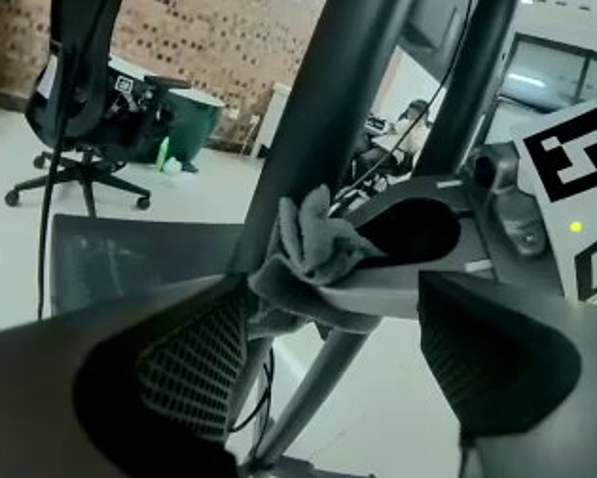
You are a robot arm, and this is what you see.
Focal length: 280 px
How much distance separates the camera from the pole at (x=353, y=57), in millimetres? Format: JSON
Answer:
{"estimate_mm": 127}
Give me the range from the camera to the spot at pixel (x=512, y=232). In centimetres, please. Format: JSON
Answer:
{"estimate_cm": 12.2}
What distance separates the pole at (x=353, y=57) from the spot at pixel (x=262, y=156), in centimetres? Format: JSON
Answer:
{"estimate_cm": 285.6}
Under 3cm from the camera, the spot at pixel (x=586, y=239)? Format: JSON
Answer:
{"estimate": false}
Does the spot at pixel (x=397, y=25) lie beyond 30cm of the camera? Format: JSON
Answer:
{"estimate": false}
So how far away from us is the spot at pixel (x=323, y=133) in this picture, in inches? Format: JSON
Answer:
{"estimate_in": 5.8}
